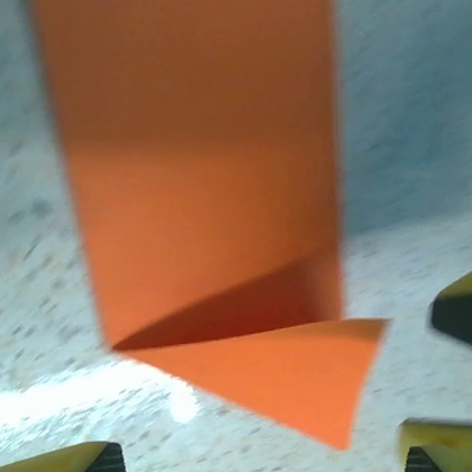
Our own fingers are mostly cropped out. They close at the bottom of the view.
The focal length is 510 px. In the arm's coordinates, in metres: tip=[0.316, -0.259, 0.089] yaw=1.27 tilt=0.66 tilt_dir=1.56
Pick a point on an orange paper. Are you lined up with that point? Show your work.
Orange paper: pixel (205, 162)
Spot straight below the gripper: (112, 332)
Error right in the image ≈ 0.034 m
Error up in the image ≈ 0.048 m
Image right, in the arm's axes = (cos(yaw), sin(yaw)) = (cos(1.27), sin(1.27)) = (0.296, 0.955)
Image up, in the arm's axes = (-sin(yaw), cos(yaw)) = (-0.955, 0.296)
Move = error right * image right + error up * image up = 0.034 * (0.296, 0.955) + 0.048 * (-0.955, 0.296) = (-0.036, 0.047) m
Goal = tip + move = (0.316, -0.259) + (-0.036, 0.047) = (0.280, -0.212) m
Length of the move = sqrt((-0.036)^2 + 0.047^2) = 0.059 m
Lined up (within 0.02 m)? 0.059 >= 0.02, so no
